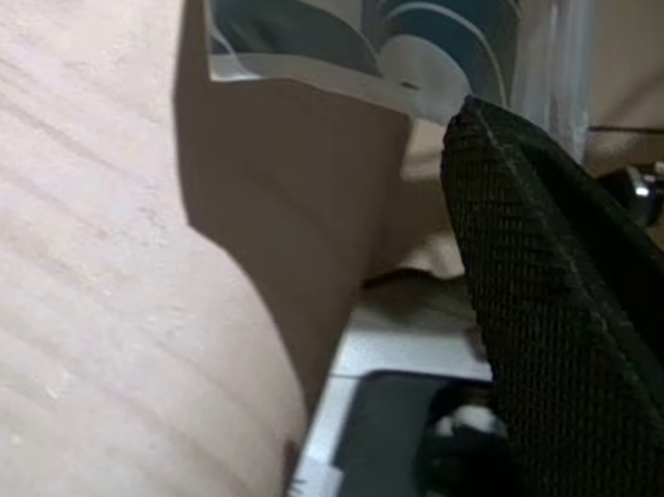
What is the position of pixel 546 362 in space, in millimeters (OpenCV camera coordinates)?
(20, 11, 107)

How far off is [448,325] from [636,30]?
0.617m

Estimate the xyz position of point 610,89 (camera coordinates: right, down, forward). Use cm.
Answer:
(30.5, -18.3, 124.2)

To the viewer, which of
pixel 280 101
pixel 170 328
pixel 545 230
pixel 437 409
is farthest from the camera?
pixel 437 409

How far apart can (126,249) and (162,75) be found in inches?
2.08

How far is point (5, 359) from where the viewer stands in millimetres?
238

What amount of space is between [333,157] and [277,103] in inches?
0.83

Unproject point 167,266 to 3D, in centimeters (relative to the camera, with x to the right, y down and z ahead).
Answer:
(-4.2, 0.5, 25.6)

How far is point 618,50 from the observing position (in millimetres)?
1264

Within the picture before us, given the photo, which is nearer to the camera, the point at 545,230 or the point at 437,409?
the point at 545,230

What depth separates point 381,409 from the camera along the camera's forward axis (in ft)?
2.588

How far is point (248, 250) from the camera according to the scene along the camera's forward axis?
26.4 cm

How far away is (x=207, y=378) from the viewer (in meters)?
0.250

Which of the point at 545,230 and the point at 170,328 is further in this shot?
the point at 170,328

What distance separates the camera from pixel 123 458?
0.237m

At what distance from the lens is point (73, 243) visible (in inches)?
9.93

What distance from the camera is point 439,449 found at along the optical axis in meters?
0.807

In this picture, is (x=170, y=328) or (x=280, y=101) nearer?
(x=170, y=328)

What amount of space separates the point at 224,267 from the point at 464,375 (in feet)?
1.883

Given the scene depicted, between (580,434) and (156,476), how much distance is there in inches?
6.12

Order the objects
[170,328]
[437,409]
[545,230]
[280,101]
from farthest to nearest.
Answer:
[437,409] > [280,101] > [170,328] > [545,230]

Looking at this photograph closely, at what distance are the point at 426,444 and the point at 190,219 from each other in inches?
22.40

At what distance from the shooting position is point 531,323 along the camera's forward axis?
0.111 meters
